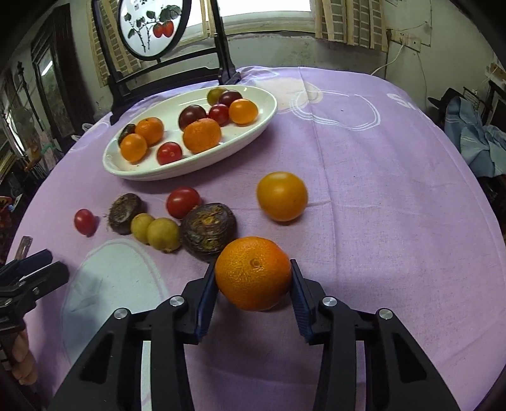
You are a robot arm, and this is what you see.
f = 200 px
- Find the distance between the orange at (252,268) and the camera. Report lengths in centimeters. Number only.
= 9.4
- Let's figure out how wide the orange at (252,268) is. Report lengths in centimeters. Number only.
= 4.2
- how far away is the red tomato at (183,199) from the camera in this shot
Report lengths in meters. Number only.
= 0.151
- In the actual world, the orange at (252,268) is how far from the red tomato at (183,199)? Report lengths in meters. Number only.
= 0.089
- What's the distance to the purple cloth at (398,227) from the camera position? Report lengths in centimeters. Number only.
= 13.1
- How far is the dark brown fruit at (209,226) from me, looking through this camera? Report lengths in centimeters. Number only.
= 13.1
